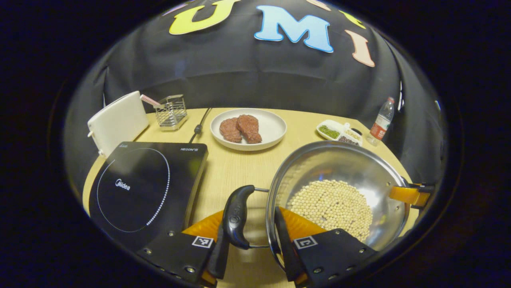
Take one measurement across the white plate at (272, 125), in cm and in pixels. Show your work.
Actual size ≈ 21.5 cm
Edge pixels: (210, 129), (286, 129)
Apparent size = 286 - 210 = 76 px
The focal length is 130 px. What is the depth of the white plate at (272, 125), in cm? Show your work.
Depth = focal length · actual size / apparent size = 130 · 21.5 / 76 = 36.8 cm
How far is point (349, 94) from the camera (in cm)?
49.4
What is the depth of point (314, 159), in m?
0.20
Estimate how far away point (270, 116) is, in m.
0.41
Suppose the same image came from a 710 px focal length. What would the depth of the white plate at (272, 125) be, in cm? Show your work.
Depth = focal length · actual size / apparent size = 710 · 21.5 / 76 = 200.9 cm
